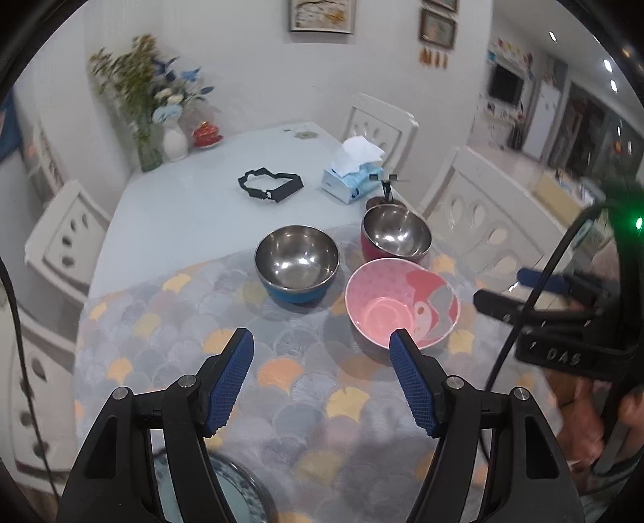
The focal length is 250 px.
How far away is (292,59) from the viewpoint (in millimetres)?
700

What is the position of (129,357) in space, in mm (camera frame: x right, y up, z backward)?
(-299, -140, -287)

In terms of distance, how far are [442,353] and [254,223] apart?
0.421 meters

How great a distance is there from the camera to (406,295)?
0.353 meters

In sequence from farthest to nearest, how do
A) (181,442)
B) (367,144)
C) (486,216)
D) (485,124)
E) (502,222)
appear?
(485,124) → (367,144) → (486,216) → (502,222) → (181,442)

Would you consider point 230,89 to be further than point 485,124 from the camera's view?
No

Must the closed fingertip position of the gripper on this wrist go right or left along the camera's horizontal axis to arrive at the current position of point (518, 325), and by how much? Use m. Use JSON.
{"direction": "right", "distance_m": 0.121}

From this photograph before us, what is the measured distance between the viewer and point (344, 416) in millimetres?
261

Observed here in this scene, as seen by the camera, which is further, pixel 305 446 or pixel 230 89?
pixel 230 89

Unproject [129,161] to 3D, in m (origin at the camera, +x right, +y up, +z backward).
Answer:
(-0.740, 0.418, -0.686)

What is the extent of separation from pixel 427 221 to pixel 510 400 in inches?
23.29

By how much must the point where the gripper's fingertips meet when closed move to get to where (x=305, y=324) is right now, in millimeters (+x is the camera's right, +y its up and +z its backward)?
(-19, -43, -213)

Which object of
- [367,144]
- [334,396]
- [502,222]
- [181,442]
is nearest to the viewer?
[181,442]

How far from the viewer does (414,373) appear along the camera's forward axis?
0.277 ft

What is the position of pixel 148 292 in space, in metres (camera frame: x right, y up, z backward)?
(-0.306, -0.043, -0.365)

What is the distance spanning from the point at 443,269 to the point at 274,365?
12.66 inches

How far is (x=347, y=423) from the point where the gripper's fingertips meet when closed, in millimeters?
200

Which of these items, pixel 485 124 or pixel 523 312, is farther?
pixel 485 124

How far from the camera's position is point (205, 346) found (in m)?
0.314

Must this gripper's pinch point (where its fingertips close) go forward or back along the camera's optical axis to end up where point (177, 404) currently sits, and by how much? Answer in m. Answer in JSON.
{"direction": "back", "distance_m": 0.070}

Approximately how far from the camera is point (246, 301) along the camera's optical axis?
1.191 feet

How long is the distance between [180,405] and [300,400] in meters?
0.246

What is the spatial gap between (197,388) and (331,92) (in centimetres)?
112.6

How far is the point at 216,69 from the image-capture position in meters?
0.624

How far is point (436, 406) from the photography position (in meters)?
0.065

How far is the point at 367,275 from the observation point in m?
0.336

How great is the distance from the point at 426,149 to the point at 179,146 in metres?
1.291
